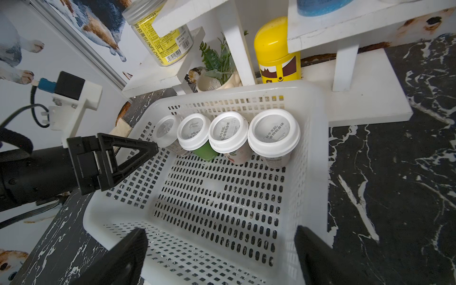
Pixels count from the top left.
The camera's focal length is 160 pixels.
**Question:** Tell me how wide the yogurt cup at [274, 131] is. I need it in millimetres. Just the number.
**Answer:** 68

